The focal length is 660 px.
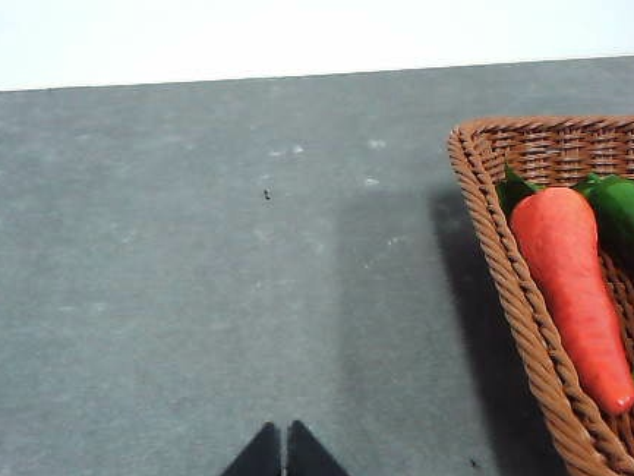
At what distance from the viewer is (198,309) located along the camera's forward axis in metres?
0.359

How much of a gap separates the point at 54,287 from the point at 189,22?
1.325 ft

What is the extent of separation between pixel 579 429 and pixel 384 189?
0.990ft

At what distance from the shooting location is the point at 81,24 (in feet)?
2.244

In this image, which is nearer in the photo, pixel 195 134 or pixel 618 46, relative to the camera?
pixel 195 134

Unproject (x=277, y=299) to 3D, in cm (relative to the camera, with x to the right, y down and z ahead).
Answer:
(-2.2, 3.4, 36.7)

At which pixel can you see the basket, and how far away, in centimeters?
(536, 353), 22.6 centimeters

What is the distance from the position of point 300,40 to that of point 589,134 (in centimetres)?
38.2

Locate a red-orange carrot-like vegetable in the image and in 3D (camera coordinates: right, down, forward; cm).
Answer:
[576, 287], at (11.5, 2.2, 30.2)

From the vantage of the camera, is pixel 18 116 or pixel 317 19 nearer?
pixel 18 116

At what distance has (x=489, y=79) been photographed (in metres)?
0.701

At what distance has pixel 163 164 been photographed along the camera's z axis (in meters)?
0.534

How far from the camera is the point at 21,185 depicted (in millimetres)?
502

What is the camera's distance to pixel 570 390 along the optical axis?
0.693 feet

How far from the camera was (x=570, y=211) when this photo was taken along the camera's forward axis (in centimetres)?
34.1

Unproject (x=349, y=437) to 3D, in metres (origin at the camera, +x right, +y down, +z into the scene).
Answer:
(0.014, 0.084, 0.278)

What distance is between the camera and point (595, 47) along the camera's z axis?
0.756 m

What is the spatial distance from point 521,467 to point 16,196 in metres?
0.393

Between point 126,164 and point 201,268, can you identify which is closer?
point 201,268
